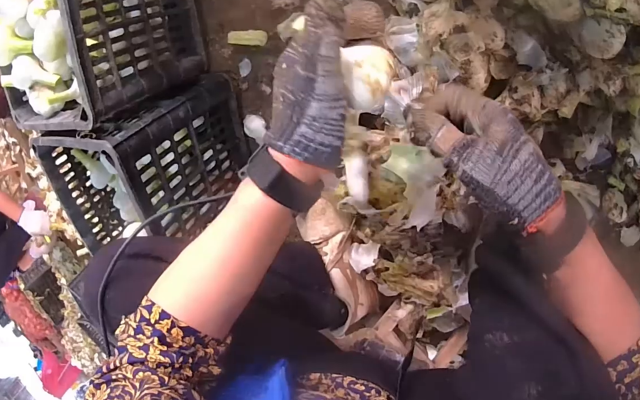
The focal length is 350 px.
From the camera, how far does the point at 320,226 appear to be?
0.52m

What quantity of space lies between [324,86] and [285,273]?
1.019ft

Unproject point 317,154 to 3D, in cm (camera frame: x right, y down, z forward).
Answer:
(-0.2, -3.0, 22.9)

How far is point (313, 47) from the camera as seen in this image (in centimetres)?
19.4

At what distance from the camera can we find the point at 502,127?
21.2cm

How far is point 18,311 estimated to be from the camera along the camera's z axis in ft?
5.54

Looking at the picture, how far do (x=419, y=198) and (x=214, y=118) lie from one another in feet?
0.98

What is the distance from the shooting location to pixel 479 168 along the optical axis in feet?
0.69

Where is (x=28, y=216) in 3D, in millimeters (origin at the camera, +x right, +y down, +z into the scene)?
(-957, 52, 859)

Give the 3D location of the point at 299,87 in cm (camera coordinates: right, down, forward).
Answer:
(-1.2, -7.1, 21.4)

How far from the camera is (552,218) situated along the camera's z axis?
0.648 feet

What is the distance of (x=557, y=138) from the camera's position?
356 millimetres

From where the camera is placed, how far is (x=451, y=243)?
1.436ft

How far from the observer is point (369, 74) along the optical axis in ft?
0.75
